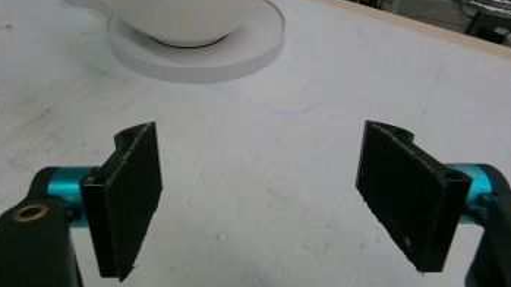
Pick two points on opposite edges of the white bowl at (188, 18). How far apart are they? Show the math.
Actual span ≈ 10.2 cm
Edges: (117, 16), (249, 16)
Apparent span = 249 − 117 = 132 px
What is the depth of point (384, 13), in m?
0.351
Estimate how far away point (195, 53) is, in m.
0.262
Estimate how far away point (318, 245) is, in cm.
16.9
